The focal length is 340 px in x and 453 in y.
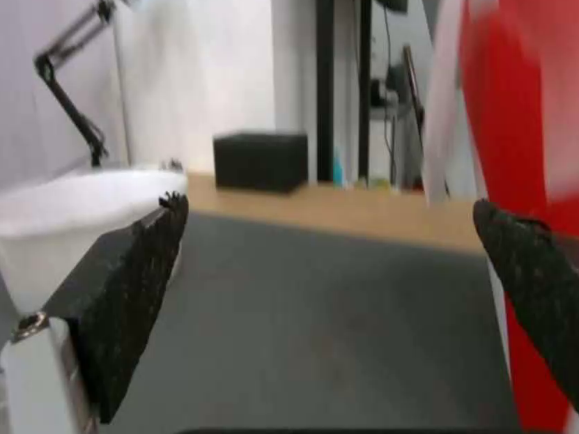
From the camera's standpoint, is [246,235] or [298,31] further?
[298,31]

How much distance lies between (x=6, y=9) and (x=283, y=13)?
2.837ft

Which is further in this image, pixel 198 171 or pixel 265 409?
pixel 198 171

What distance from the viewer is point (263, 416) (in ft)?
0.933

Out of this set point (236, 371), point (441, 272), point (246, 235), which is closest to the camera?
point (236, 371)

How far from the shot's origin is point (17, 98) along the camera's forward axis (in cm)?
111.5

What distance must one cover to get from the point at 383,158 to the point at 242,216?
1.403m

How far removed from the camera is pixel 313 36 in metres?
1.055

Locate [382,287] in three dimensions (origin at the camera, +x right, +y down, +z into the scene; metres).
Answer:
(0.120, 0.068, 0.433)

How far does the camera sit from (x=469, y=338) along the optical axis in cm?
34.2

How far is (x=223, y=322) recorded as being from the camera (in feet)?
1.291

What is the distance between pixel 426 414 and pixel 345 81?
121.1cm

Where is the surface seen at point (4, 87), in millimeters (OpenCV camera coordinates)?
(-886, -304, 1078)

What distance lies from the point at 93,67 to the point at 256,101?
1.818 feet

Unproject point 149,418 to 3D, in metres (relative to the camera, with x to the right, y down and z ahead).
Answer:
(-0.118, 0.127, 0.292)

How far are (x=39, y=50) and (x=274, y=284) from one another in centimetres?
114.3

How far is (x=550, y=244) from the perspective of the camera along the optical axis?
0.089 m

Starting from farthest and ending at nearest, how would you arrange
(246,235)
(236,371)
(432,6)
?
(432,6)
(246,235)
(236,371)

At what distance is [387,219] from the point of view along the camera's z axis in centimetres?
63.0

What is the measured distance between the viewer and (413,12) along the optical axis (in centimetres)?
266.6

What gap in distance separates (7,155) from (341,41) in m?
1.158

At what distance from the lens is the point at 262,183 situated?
80.2cm
